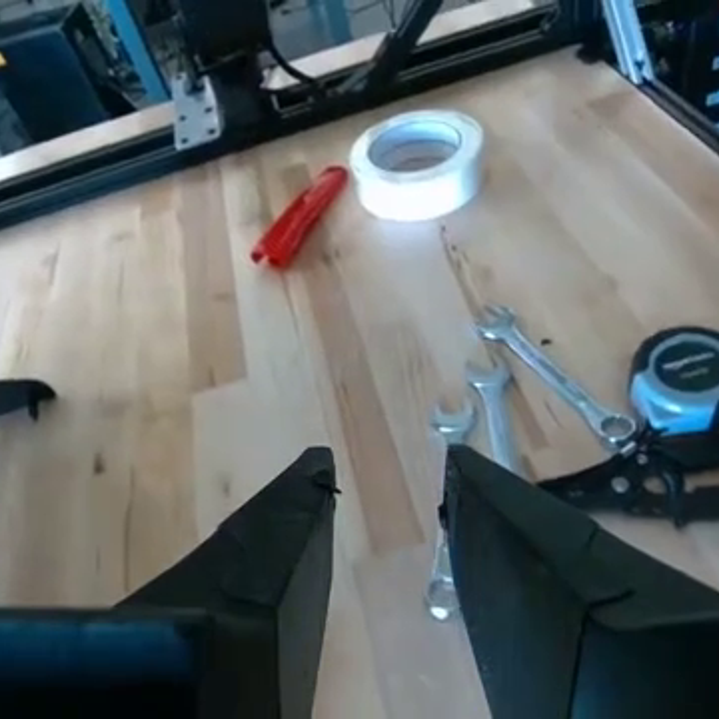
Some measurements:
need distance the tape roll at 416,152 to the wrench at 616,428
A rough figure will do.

13 inches

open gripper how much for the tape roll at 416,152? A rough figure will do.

4 inches

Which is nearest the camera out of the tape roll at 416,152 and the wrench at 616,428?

The wrench

